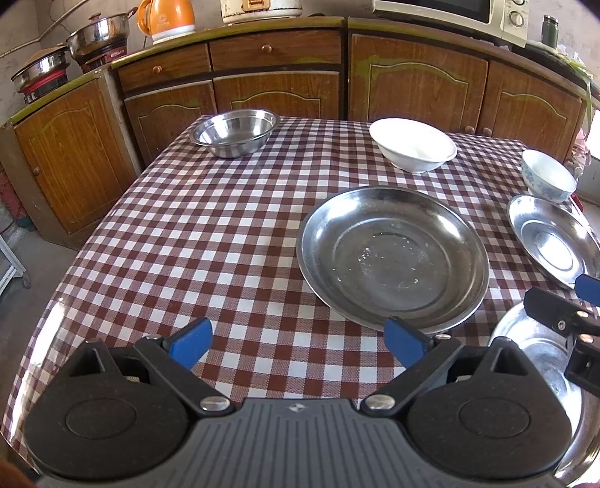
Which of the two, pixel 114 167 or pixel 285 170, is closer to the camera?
pixel 285 170

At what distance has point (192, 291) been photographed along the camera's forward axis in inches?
11.35

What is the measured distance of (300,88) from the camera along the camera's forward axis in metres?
0.679

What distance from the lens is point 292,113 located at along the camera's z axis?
0.740 meters

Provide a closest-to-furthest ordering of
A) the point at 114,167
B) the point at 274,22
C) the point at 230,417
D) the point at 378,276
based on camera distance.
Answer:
the point at 230,417 → the point at 378,276 → the point at 274,22 → the point at 114,167

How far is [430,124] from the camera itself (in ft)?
2.157

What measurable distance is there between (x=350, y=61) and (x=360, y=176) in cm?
41.8

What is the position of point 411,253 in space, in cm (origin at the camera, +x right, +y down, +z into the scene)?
(13.2, -0.1, 30.9)

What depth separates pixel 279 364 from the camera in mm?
233

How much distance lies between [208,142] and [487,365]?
1.762ft

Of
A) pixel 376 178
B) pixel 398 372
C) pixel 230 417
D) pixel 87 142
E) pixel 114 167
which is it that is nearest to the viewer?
pixel 230 417

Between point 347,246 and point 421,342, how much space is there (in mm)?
226

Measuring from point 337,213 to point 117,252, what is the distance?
0.985ft

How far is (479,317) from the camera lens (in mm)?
244

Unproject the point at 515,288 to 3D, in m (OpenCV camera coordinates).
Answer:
(0.263, 0.042, 0.263)

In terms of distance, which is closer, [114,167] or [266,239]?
[266,239]

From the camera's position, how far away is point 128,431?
0.043 m

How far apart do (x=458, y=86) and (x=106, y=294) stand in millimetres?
868

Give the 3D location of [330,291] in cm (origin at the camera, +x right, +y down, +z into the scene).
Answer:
(3.0, 3.6, 26.4)

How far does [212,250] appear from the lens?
328 mm

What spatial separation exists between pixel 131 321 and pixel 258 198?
238 millimetres

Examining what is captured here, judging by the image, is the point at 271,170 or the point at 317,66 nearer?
the point at 271,170

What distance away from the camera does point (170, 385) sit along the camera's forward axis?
0.065m
